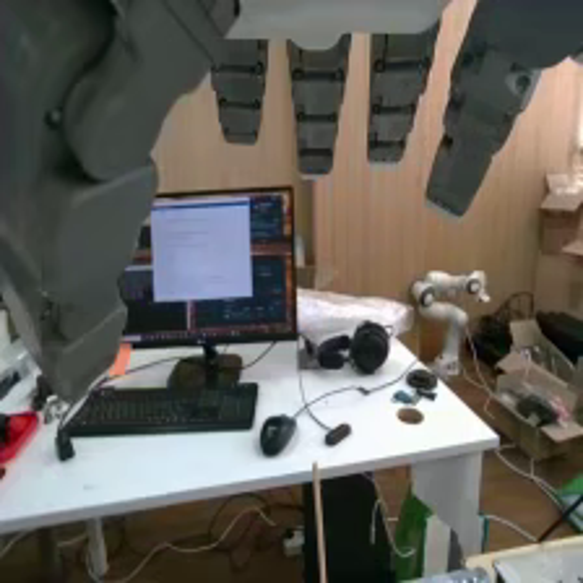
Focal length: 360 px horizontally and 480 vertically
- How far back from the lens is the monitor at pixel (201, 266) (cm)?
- 98.4 cm
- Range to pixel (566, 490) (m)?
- 1.620 m
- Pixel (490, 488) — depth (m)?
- 1.723 m
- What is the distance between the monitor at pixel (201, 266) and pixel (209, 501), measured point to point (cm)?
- 109.4 cm
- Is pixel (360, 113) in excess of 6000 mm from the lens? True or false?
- False
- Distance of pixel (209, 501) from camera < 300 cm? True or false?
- True
